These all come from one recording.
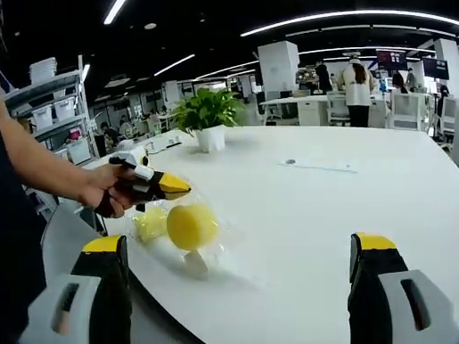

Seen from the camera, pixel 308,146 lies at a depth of 30.6 in.
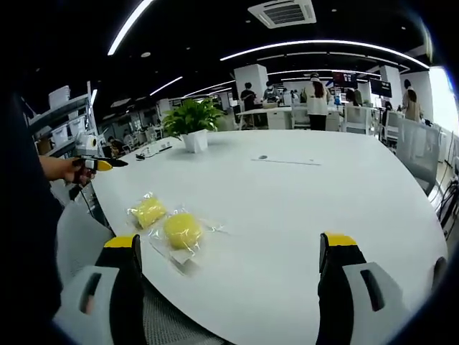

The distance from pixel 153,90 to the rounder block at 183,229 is 260.5 in.
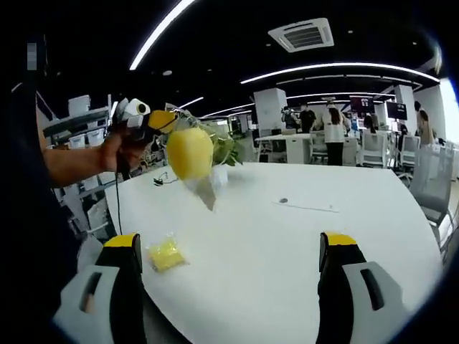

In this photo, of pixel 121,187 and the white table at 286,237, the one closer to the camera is the white table at 286,237.
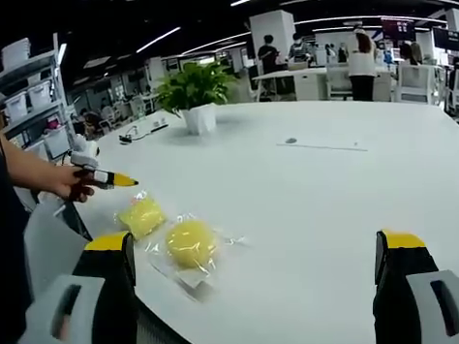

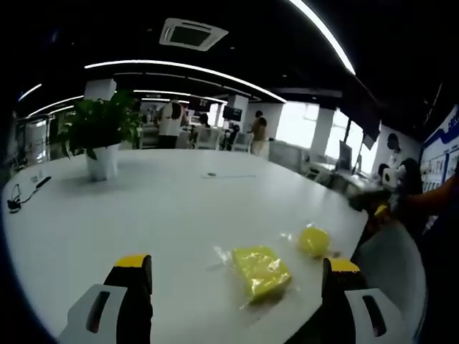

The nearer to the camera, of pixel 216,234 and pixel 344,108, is pixel 216,234.
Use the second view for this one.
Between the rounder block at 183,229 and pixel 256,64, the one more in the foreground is the rounder block at 183,229.
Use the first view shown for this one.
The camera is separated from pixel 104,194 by 11.4 in.
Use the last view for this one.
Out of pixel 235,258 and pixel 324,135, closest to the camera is pixel 235,258.
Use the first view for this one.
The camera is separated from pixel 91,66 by 124.1 in.
